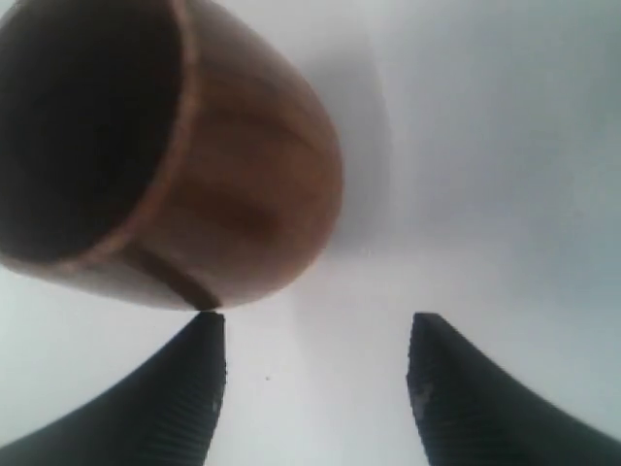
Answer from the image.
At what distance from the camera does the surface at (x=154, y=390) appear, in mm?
79

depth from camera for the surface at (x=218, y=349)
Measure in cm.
11.0

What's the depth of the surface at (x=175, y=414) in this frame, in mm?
81

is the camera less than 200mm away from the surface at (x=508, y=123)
Yes

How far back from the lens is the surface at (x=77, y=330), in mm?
185

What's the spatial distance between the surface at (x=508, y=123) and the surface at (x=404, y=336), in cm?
7.9

